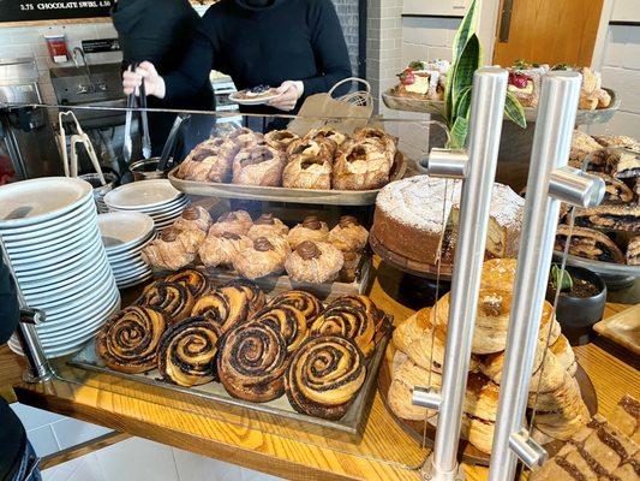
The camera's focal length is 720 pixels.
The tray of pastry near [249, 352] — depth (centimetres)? That's 108.0 centimetres.
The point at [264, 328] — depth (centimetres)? That's 110.3 centimetres.
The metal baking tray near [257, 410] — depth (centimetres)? That's 106.3 centimetres.
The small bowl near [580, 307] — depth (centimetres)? That's 110.9 centimetres.
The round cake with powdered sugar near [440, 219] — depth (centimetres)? That's 114.7 centimetres.
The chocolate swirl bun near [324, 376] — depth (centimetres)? That's 103.2 centimetres.
